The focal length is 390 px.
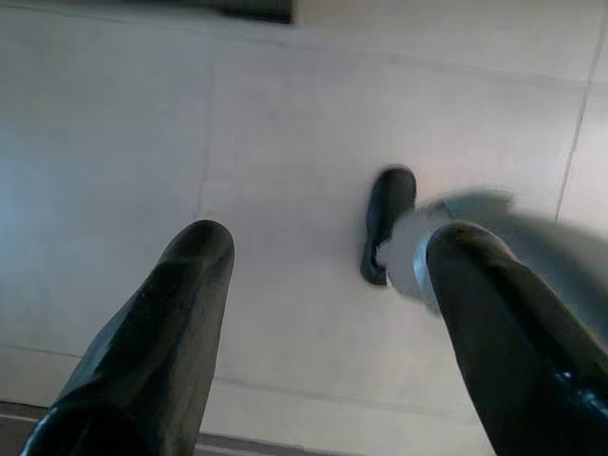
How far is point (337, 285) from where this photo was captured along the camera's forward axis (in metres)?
0.626

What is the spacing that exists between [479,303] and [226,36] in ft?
1.976

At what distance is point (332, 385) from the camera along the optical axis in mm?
658

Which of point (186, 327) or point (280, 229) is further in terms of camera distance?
point (280, 229)

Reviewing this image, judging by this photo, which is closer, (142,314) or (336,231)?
(142,314)

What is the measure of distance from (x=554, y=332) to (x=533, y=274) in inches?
0.63

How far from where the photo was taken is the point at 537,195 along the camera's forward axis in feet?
1.953

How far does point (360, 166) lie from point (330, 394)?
1.273 ft

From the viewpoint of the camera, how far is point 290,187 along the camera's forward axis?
1.976 feet

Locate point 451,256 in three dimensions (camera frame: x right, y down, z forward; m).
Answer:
(0.034, 0.007, 0.091)

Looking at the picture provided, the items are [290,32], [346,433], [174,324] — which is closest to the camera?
[174,324]

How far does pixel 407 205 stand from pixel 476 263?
0.500m

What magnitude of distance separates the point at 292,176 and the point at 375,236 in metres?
0.157

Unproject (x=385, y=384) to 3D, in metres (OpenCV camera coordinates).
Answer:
(0.132, 0.267, 0.655)

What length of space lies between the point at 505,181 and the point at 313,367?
42.9cm

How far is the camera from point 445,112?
1.888ft

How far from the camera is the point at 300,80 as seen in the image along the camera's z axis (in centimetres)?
57.5

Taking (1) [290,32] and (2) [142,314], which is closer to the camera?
(2) [142,314]

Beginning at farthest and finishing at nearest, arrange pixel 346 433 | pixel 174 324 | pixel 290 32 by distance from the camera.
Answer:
pixel 346 433, pixel 290 32, pixel 174 324

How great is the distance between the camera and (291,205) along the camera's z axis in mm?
607

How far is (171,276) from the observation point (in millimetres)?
72

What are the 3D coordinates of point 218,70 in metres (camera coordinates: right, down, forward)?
(-0.132, -0.234, 0.578)

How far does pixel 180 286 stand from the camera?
0.070 meters
